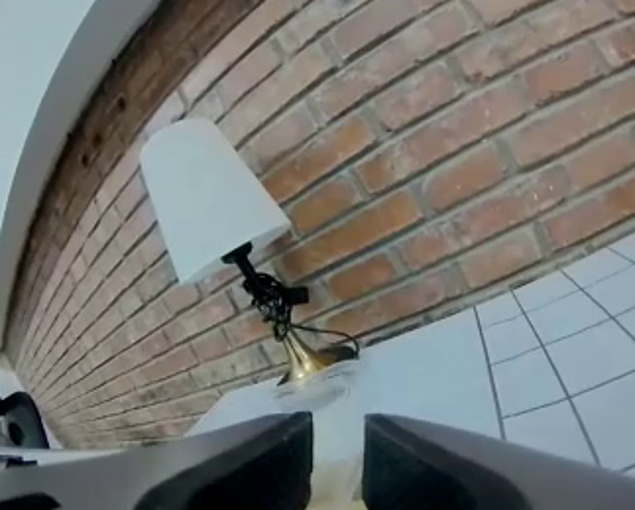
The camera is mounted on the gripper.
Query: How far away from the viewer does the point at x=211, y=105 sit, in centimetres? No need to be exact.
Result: 46
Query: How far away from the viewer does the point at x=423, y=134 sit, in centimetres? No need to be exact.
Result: 36
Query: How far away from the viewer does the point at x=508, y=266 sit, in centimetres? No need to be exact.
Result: 35
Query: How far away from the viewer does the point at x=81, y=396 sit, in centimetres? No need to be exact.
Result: 104
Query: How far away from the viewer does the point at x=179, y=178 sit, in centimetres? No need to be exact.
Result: 32
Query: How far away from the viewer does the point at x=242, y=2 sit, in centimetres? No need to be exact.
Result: 40
